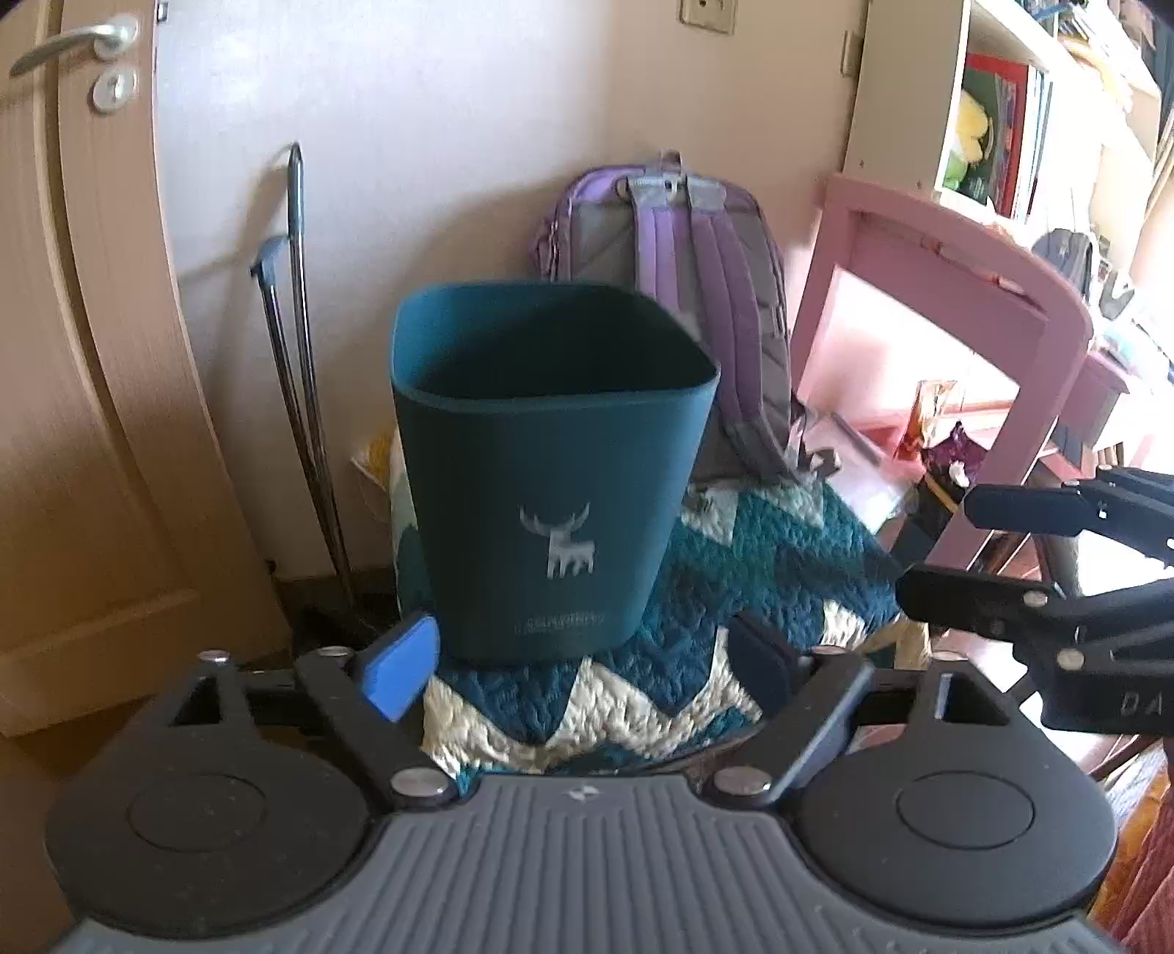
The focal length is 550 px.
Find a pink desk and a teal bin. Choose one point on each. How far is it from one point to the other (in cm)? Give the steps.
Pink desk: pixel (954, 294), depth: about 58.0 cm
Teal bin: pixel (555, 470), depth: about 33.5 cm
Offset across the image: about 57.7 cm
Depth offset = 58.0 - 33.5 = 24.5 cm
Total distance = sqrt(offset across the image^2 + depth offset^2) = sqrt(57.7^2 + 24.5^2) = 62.7 cm
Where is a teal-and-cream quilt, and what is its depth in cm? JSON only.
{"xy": [661, 676], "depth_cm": 50.2}
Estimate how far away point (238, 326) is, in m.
0.61
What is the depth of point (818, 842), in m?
0.05
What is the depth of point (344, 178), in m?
0.55
